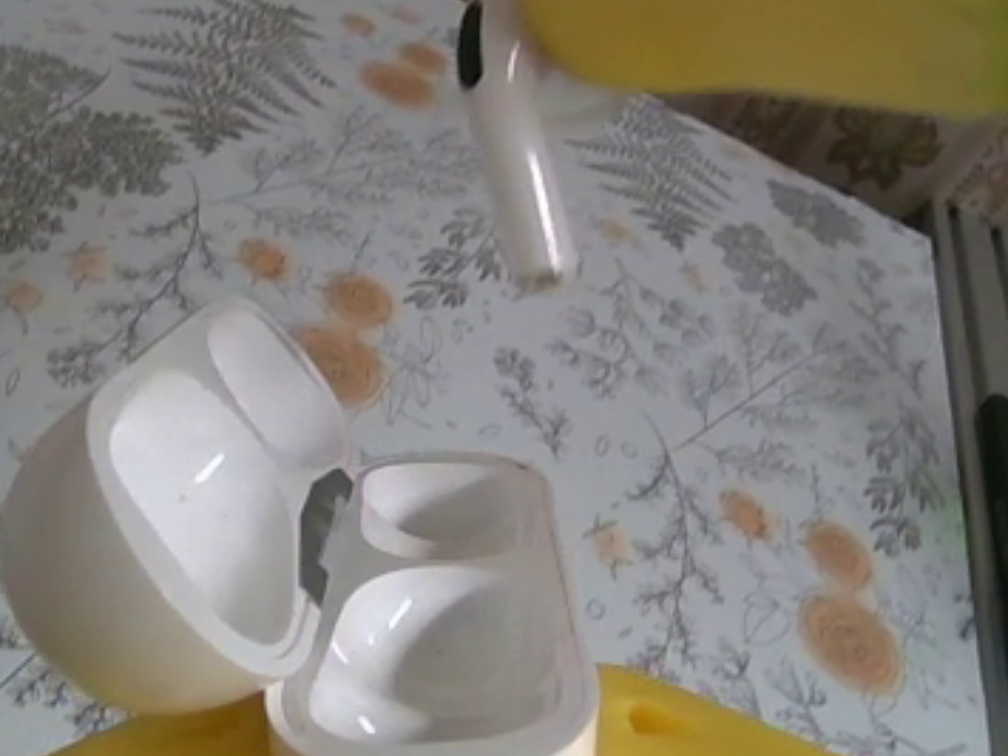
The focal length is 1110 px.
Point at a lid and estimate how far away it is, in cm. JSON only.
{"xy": [194, 527], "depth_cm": 7.2}
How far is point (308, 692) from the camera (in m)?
0.070
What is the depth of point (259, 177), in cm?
45.7
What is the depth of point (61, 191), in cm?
40.7
